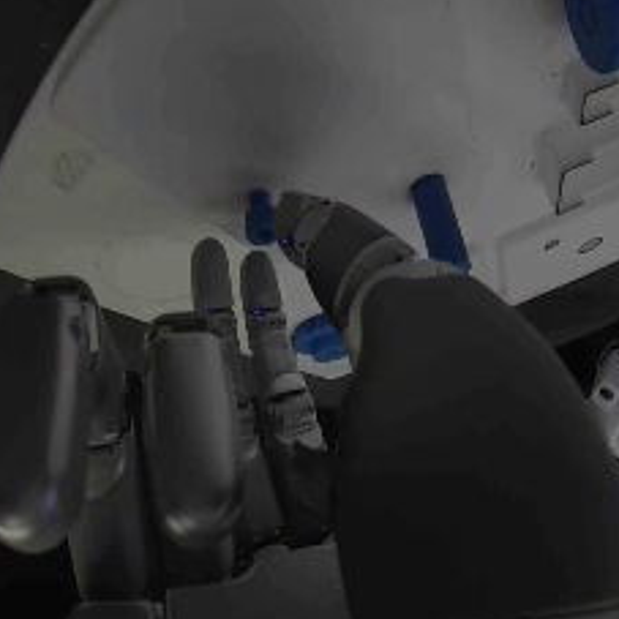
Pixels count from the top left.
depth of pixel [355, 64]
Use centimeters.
Roughly 9.9 centimeters from the viewpoint.
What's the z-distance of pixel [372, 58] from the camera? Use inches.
It's about 3.8 inches away.
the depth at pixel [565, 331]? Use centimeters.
Roughly 56.7 centimeters.
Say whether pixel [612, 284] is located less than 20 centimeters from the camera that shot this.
No
